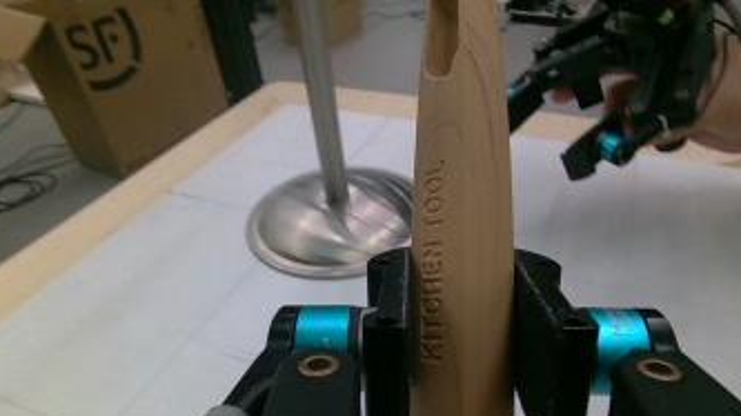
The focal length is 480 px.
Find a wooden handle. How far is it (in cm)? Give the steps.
Pixel: (461, 228)
Edge pixels: (415, 266), (512, 266)
Apparent size = 512 - 415 = 97 px
Real size ~ 1.7 cm
Depth = focal length * real size / apparent size = 480 * 1.7 / 97 = 8.4 cm
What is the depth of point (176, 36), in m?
1.587
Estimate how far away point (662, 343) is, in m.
0.074
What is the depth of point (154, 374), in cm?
27.7
